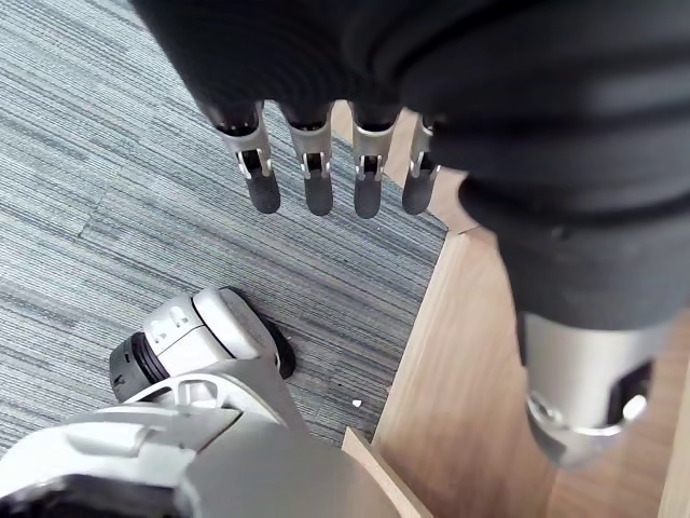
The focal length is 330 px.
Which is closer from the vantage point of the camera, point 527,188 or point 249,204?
point 527,188

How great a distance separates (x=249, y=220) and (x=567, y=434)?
595 millimetres

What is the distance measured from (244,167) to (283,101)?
74 mm

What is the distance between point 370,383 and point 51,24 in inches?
33.07

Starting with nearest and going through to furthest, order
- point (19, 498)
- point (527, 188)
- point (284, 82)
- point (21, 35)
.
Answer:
point (527, 188)
point (284, 82)
point (19, 498)
point (21, 35)

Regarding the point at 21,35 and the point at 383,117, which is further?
the point at 21,35

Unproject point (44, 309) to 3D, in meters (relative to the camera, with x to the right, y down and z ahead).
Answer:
(-0.472, 0.062, 0.498)

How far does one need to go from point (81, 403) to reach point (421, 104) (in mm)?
656

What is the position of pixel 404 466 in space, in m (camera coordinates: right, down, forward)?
(0.087, 0.343, 0.568)

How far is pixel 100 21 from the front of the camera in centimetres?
56.5

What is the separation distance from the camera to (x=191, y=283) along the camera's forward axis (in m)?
0.560

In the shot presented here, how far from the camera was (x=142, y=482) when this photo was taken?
0.419 feet

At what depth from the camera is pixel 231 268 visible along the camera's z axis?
1.907ft

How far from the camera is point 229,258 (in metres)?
0.582

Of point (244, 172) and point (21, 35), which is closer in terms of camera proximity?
point (244, 172)

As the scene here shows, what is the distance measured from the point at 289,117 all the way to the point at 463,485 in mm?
678

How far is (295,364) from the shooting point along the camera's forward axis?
0.596 m

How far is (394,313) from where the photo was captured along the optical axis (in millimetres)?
661

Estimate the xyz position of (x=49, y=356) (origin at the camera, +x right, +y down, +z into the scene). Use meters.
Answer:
(-0.461, 0.133, 0.493)

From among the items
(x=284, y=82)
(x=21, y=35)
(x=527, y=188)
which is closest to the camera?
(x=527, y=188)

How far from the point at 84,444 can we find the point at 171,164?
1.786ft

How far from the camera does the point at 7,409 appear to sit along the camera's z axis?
470 millimetres

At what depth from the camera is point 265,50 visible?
0.208ft
